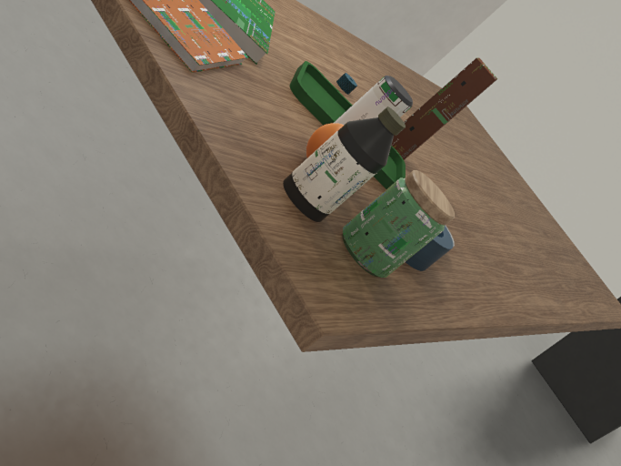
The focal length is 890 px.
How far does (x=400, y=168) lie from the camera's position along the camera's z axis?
54.87 inches

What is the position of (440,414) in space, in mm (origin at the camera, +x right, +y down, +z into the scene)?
(422, 588, 2881)

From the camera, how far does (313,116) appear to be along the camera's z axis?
49.81 inches

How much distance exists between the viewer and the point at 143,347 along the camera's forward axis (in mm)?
1907

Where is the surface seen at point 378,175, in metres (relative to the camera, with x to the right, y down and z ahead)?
(0.100, -0.084, 1.294)

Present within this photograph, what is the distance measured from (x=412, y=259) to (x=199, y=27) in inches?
15.62

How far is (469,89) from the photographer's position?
1.415 m

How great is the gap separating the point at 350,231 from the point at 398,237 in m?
0.059

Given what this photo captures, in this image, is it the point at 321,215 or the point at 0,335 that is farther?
the point at 0,335

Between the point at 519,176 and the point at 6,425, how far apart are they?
145.6 cm

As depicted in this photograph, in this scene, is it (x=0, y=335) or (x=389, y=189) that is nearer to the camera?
(x=389, y=189)

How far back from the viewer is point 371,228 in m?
0.995

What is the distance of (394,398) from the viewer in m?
2.695

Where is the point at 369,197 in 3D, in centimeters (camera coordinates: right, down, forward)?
(8.1, -4.8, 121.1)

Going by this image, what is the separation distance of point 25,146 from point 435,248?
1.266 metres

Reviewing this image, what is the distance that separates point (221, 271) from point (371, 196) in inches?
48.16

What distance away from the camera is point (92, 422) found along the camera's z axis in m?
1.638

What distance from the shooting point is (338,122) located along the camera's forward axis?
1161mm

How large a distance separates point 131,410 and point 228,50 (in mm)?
883

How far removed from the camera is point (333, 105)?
1376 millimetres
